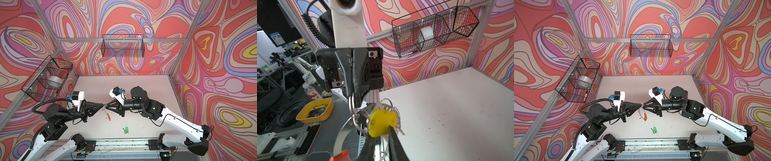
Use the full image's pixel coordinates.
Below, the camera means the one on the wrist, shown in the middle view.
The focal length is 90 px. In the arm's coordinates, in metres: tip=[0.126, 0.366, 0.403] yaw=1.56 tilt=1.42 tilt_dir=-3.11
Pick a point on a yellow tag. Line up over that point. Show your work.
Yellow tag: pixel (382, 122)
Where the gripper would land: (379, 132)
Error right in the picture ≈ 0.006 m
Error up in the picture ≈ 0.000 m
Picture right, in the arm's axes = (cos(yaw), sin(yaw)) = (cos(1.56), sin(1.56)) = (0.011, 1.000)
Picture up, in the arm's axes = (-sin(yaw), cos(yaw)) = (-1.000, 0.011)
Move = error right × picture right + error up × picture up = 0.006 × (0.011, 1.000) + 0.000 × (-1.000, 0.011) = (0.000, 0.006) m
Target = tip + move = (0.126, 0.366) + (0.000, 0.006) = (0.126, 0.372) m
Length of the move = √(0.000² + 0.006²) = 0.006 m
Lined up to begin with (within 0.02 m)? 0.006 < 0.02, so yes
